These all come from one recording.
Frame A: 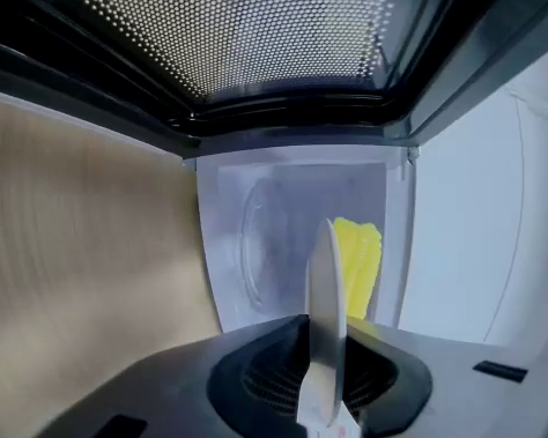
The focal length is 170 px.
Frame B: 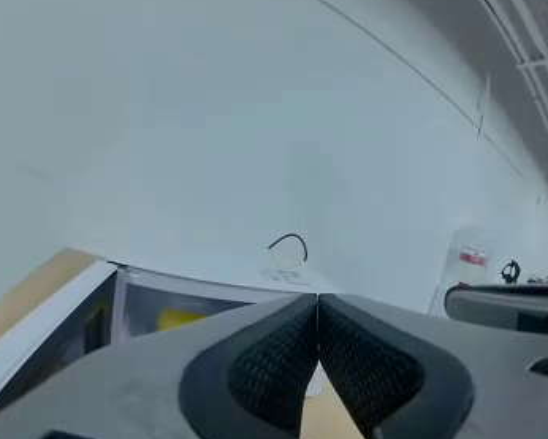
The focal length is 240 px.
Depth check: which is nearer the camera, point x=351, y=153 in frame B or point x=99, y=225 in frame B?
Point x=99, y=225 in frame B is nearer.
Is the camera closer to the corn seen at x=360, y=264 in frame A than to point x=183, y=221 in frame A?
yes
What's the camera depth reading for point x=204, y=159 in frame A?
Its depth is about 17.8cm.
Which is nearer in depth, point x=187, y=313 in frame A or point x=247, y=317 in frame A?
point x=187, y=313 in frame A
